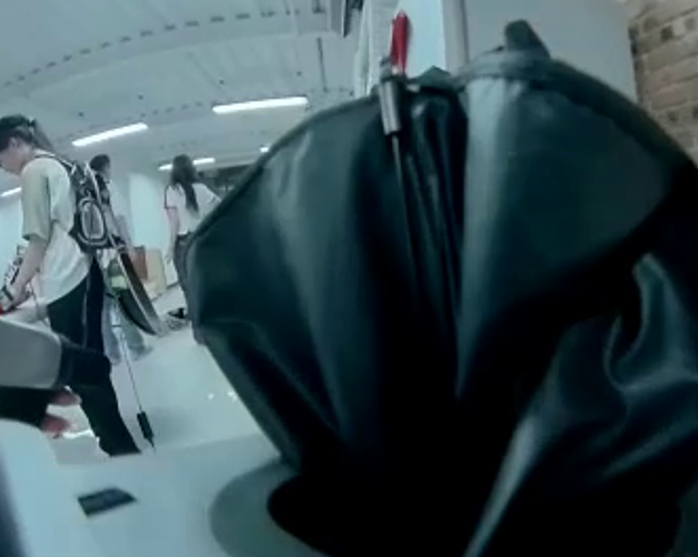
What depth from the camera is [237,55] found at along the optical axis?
302.4 cm

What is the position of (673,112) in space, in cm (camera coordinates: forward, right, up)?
(44.1, 76.2, 42.3)

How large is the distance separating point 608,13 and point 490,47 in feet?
1.38

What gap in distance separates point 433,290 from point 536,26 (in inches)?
29.17

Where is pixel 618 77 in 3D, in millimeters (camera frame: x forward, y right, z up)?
(487, 609, 504)

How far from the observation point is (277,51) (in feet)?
9.90

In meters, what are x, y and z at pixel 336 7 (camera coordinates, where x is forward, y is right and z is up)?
(2.091, -0.269, 2.058)

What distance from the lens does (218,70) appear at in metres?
3.27

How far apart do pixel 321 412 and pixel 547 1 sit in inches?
33.04

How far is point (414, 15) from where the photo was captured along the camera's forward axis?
1.923 feet

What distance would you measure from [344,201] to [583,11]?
879 millimetres

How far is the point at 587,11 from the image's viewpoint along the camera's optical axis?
0.45 m

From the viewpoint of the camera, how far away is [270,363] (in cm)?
8.5

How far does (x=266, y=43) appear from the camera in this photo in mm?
2839

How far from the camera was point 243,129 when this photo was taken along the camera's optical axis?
406.2 cm

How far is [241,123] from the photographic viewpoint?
4040mm
